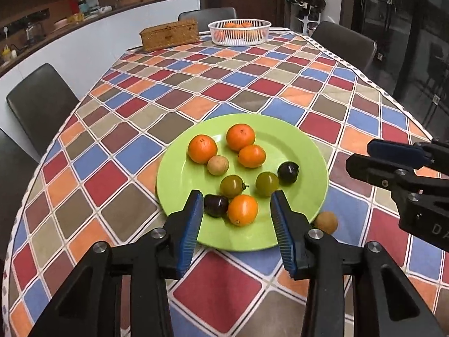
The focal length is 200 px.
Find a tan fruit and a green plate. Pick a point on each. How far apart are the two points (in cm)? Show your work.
Tan fruit: pixel (218, 164), depth ~ 24.4 cm
Green plate: pixel (282, 140), depth ~ 28.8 cm
Gap across the image ~ 9.3 cm
Depth gap = 28.8 - 24.4 = 4.4 cm
Straight-line distance = sqrt(gap across the image**2 + depth gap**2) = sqrt(9.3**2 + 4.4**2) = 10.3 cm
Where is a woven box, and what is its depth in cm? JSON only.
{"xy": [179, 33], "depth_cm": 72.3}
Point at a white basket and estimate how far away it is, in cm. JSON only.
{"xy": [256, 34], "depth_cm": 69.8}
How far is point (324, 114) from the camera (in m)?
0.35
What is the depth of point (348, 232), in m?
0.19
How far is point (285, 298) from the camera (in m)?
0.15
